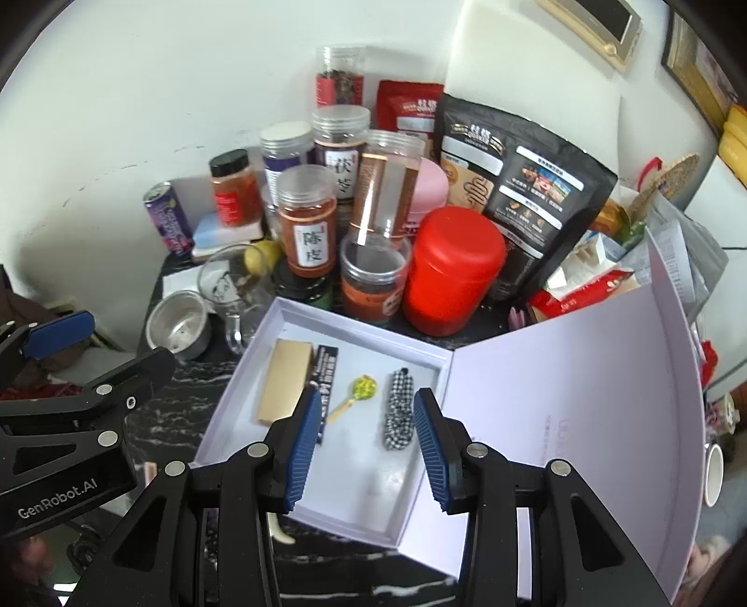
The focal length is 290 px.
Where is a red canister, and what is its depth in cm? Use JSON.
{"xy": [460, 249], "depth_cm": 27.1}
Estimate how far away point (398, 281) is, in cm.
32.3
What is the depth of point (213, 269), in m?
0.31
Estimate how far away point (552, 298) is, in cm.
32.1
